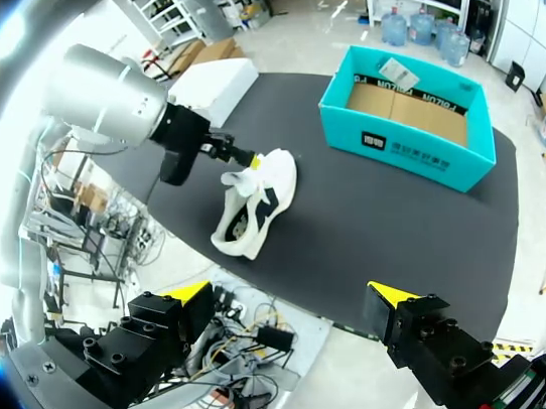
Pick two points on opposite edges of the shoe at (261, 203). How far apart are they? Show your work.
Physical span: about 15.1 cm
Opposite edges: (224, 197), (287, 208)
Span in pixels = sqrt((287 - 224)^2 + (208 - 197)^2) = 64 px
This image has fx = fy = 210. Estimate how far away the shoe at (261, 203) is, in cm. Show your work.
Depth = focal length * physical span / span in pixels = 210 * 15.1 / 64 = 49.5 cm
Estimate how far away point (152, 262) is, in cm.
153.5
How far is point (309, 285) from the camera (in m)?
0.461
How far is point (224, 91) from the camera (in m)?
0.625
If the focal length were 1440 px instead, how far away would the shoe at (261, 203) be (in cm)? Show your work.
Depth = focal length * physical span / span in pixels = 1440 * 15.1 / 64 = 339.8 cm
